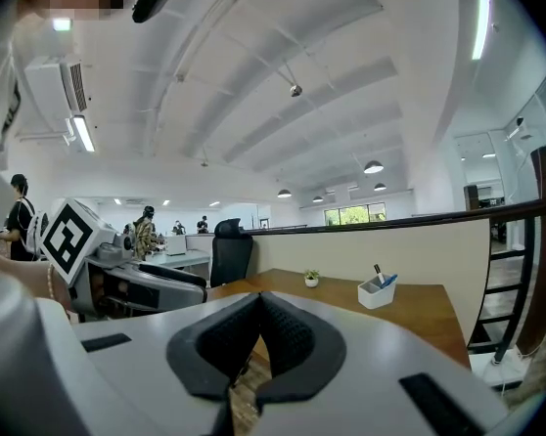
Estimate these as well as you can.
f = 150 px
Operator: What's the z-distance of point 312,97 from the camera, in centimeters?
Robot: 268
Operator: I'd like to know which is nearer the camera: point 341,138 or point 257,204.
Robot: point 341,138
Operator: What distance is point 286,148 from the camera at, in centimeters?
Robot: 455
Operator: What is the depth value of point 248,170, in centimeters?
Robot: 554
Operator: Depth ordering question: point 229,87 in front of point 190,189 relative to the camera? Return a boolean.
Robot: True
Operator: So how far is point 341,138 from point 257,204, in centimeters?
Robot: 389
Operator: How far is point 190,189 to point 229,87, in centimeters?
Robot: 315
Operator: need distance point 286,148 to point 248,170
Answer in centimeters.
Robot: 177
